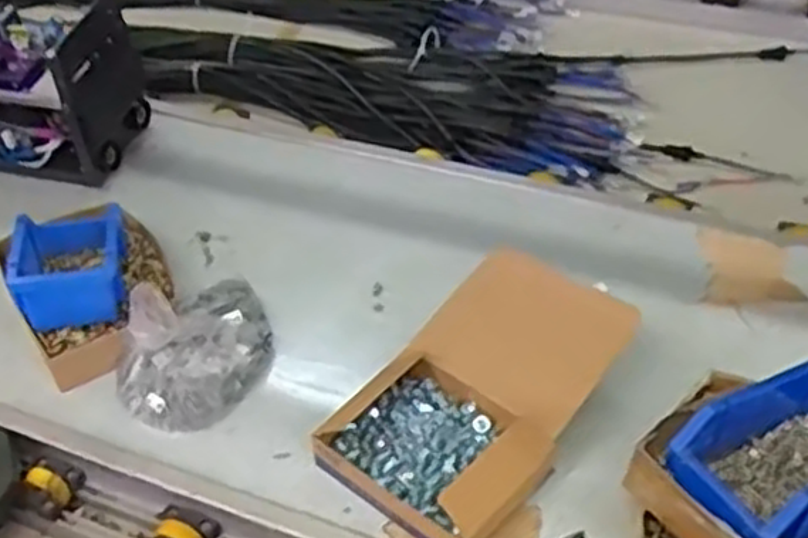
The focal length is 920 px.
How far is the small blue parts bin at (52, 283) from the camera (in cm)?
94.5
